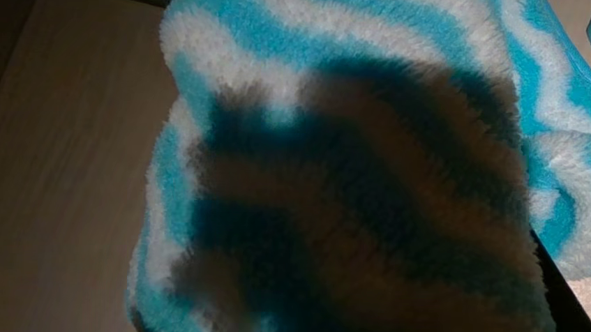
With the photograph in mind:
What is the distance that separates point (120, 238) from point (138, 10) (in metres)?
0.175

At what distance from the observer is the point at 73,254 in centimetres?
36.1

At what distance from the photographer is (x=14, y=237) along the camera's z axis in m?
0.382

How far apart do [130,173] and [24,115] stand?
0.114 meters

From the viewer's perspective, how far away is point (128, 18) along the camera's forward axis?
0.366m

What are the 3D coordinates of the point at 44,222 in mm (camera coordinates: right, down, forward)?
(-190, 43, 374)

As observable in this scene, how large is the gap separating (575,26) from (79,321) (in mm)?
397

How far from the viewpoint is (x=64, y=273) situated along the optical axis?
0.362 m

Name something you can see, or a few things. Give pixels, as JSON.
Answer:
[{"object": "cloth", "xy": [350, 167]}]

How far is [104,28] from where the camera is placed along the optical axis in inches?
14.68

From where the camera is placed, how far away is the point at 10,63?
0.402 meters

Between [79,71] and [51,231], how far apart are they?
125 millimetres

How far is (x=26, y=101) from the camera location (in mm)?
392

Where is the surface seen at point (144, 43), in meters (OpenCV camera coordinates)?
(-0.114, -0.094, 0.359)

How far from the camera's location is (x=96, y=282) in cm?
35.0
